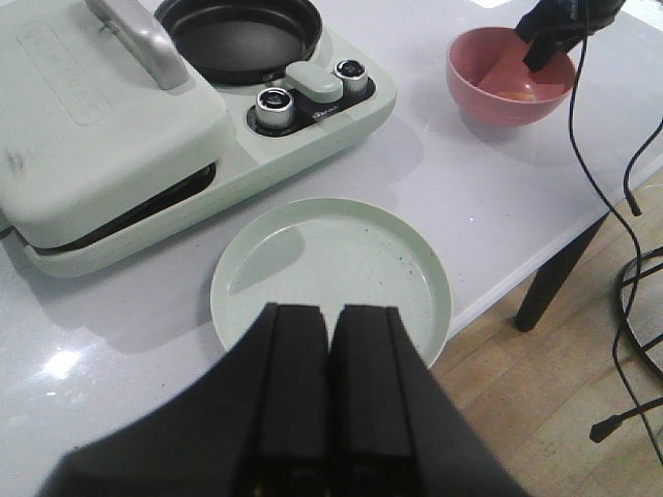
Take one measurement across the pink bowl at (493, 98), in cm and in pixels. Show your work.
Real size: about 12.5 cm
Opposite edges: (447, 51), (558, 103)
Apparent size = sqrt((558 - 447)^2 + (103 - 51)^2) = 123 px
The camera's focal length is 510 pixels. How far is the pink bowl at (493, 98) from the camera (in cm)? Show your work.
Distance = focal length * real size / apparent size = 510 * 12.5 / 123 = 51.8 cm
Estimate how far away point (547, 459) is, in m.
1.102
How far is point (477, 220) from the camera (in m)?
0.471
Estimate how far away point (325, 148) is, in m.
0.455
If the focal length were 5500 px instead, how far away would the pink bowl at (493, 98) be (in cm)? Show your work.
Distance = focal length * real size / apparent size = 5500 * 12.5 / 123 = 558.9 cm
